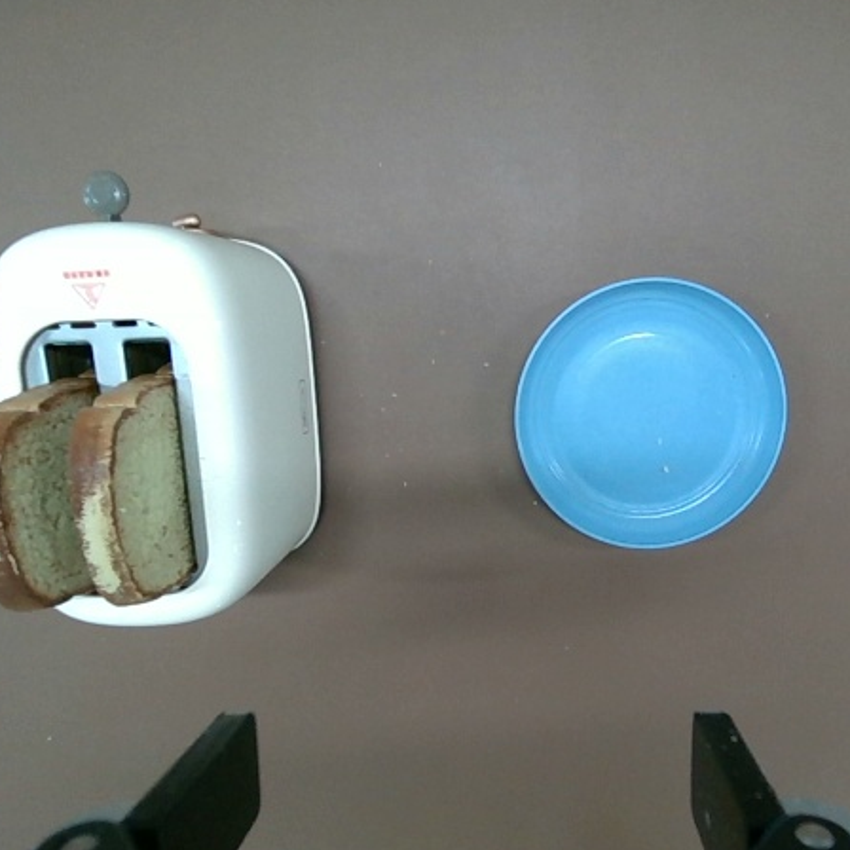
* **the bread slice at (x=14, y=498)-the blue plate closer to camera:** the bread slice
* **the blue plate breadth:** 0.199 m
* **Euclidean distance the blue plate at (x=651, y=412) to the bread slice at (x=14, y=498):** 0.397 m
